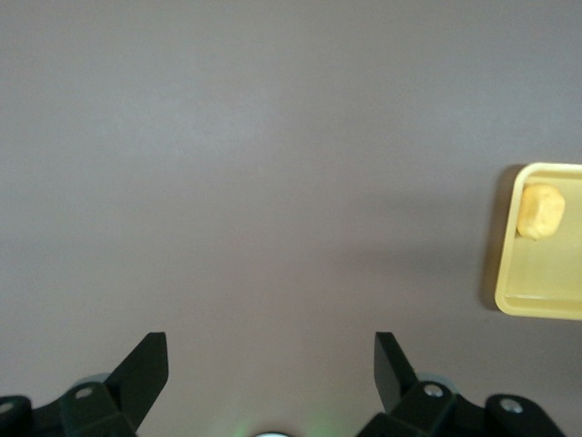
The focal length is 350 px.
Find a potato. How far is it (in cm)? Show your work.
Position in the image: (542, 207)
Endpoints: (536, 239), (546, 184)
Apparent size = sqrt((546 - 536)**2 + (239 - 184)**2) = 56 px
Actual size ~ 9.0 cm
Distance = focal length * actual size / apparent size = 350 * 9.0 / 56 = 56.2 cm
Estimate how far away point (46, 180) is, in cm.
63.7
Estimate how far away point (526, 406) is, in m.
0.10
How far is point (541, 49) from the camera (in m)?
0.55
